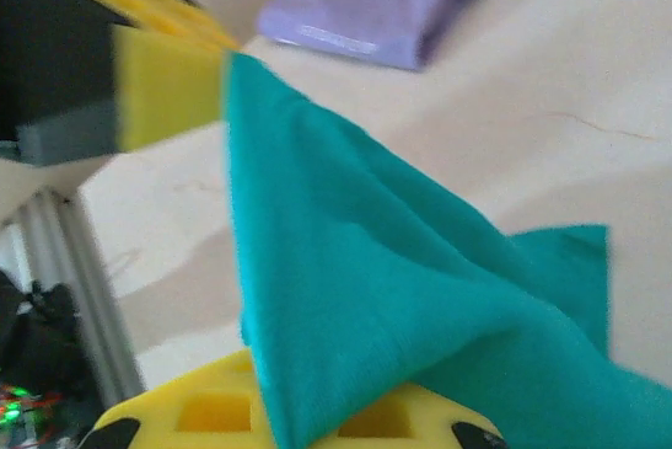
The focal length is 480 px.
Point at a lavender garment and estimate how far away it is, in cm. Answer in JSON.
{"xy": [382, 4], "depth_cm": 50.8}
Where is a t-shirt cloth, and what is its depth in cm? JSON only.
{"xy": [391, 293], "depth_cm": 8.1}
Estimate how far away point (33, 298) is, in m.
0.516
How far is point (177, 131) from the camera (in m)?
0.136
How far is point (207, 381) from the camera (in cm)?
7.4
